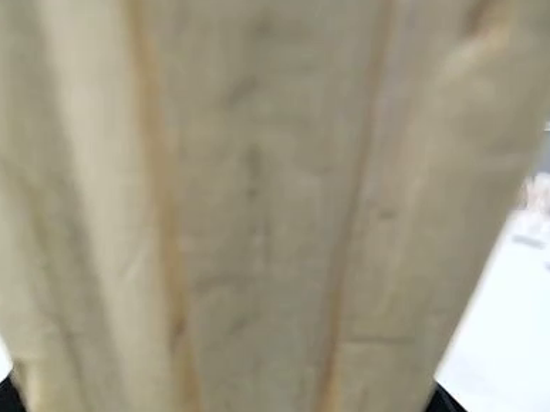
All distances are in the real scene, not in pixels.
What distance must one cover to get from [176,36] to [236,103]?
0.065 feet

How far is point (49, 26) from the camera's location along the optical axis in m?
0.062

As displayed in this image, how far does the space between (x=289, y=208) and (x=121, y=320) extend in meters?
0.023

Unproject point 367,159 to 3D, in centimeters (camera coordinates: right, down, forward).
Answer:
(1.0, -0.5, 4.9)

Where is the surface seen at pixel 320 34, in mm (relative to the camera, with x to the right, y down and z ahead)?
(4, -17, 48)

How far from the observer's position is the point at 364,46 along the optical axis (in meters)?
0.049

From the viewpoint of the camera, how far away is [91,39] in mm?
63

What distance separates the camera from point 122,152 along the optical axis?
0.060 m

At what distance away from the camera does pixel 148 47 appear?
0.062m

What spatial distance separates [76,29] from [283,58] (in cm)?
3.4

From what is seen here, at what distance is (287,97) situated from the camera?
47 millimetres

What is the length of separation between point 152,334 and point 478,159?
4.1 cm

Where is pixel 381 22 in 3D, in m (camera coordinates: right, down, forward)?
(0.011, -0.018, 0.049)

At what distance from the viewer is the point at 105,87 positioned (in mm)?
63

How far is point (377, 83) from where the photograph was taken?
4.9 centimetres

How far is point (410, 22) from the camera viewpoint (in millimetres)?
51
